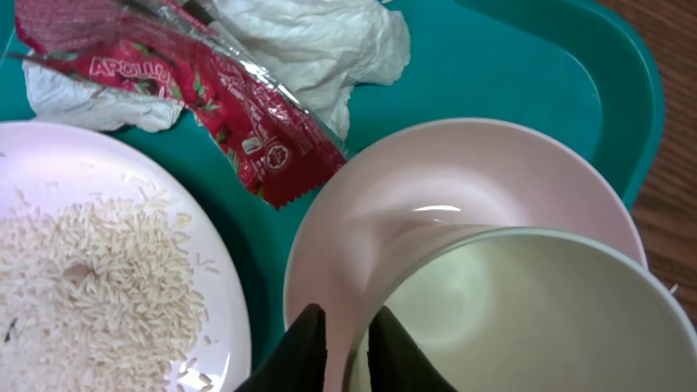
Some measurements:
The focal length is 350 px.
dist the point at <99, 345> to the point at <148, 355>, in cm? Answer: 2.1 cm
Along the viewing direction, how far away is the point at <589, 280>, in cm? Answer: 9.3 cm
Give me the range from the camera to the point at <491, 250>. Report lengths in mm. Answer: 123 mm
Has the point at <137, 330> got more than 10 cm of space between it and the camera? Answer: yes
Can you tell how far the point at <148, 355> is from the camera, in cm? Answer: 15.4 cm
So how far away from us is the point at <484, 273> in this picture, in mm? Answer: 127 mm
